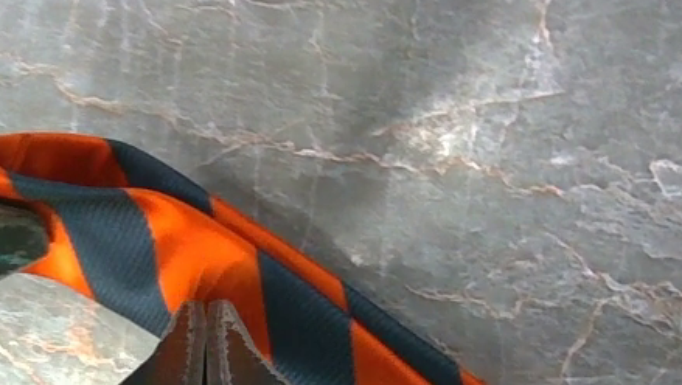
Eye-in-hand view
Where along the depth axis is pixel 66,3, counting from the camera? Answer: 7.2 in.
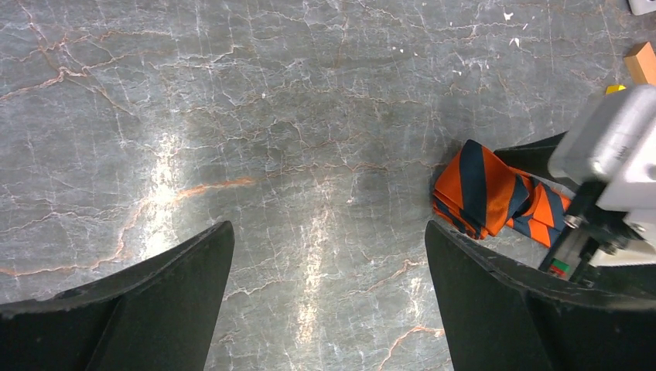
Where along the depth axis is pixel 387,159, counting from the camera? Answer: 11.1 in.
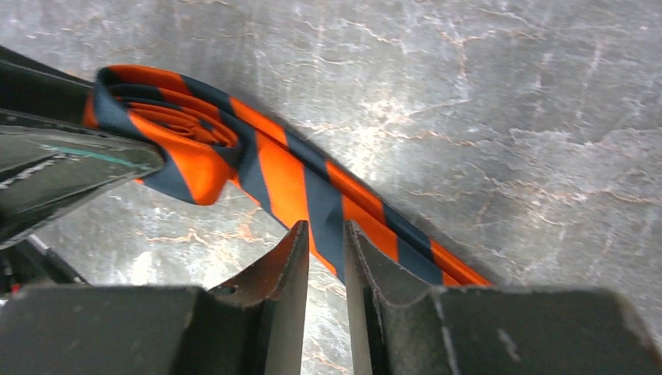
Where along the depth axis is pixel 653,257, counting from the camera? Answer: 4.8 in.
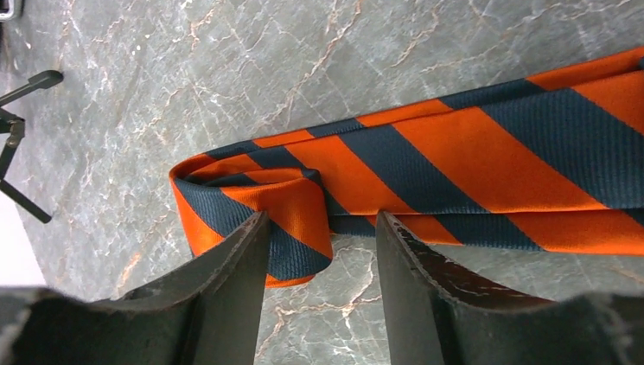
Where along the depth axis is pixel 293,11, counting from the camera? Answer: 6.2 in.
